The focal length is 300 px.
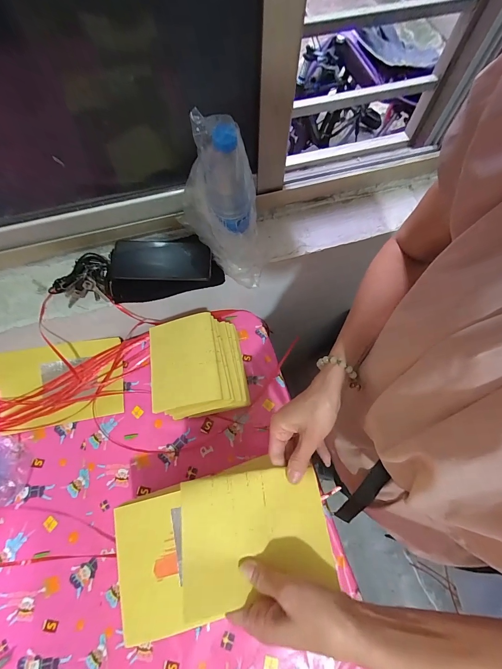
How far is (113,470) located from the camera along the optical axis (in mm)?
554

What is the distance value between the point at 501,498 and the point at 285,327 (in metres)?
0.657

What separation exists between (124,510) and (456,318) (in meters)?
0.457

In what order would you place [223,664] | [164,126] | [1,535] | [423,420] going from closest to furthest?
[423,420]
[223,664]
[1,535]
[164,126]

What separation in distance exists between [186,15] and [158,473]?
3.149 ft

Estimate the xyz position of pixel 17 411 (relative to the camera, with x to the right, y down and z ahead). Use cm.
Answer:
(-45.1, 15.0, 57.9)

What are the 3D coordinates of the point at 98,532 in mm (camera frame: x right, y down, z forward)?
(-263, 342, 517)

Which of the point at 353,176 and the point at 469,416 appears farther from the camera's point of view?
the point at 353,176

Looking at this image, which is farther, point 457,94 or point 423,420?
point 457,94

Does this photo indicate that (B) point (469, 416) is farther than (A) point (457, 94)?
No

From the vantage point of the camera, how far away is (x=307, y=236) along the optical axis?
585 millimetres

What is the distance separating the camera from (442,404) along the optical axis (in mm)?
216

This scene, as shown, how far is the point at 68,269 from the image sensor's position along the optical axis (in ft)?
1.829

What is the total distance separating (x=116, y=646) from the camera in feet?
1.518

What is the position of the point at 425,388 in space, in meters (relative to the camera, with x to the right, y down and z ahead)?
(0.133, 0.041, 0.228)

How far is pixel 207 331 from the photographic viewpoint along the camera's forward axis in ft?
1.697

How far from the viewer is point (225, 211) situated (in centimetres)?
46.1

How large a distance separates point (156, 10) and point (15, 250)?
22.36 inches

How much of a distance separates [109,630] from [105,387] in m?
0.387

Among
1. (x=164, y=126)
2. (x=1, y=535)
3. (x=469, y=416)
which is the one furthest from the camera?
(x=164, y=126)

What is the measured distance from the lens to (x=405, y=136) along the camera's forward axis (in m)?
0.685

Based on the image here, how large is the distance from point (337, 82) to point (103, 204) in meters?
1.458

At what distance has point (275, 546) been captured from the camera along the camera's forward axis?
318mm
